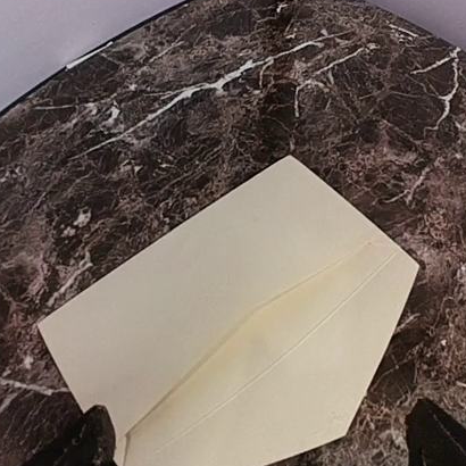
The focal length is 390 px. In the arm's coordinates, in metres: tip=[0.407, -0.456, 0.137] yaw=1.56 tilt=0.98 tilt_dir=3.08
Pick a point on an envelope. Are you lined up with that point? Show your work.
Envelope: at (231, 347)
Where the gripper would land, going straight down: (244, 434)
Error right in the picture ~ -0.008 m
Error up in the picture ~ 0.052 m
Picture right, in the arm's axes = (cos(yaw), sin(yaw)) = (cos(1.56), sin(1.56)) = (0.011, 1.000)
Picture up, in the arm's axes = (-sin(yaw), cos(yaw)) = (-1.000, 0.011)
Move = error right * picture right + error up * picture up = -0.008 * (0.011, 1.000) + 0.052 * (-1.000, 0.011) = (-0.052, -0.007) m
Target = tip + move = (0.407, -0.456) + (-0.052, -0.007) = (0.355, -0.463) m
Distance to move = sqrt((-0.052)**2 + (-0.007)**2) = 0.052 m
Lined up (within 0.02 m)? 0.052 >= 0.02, so no
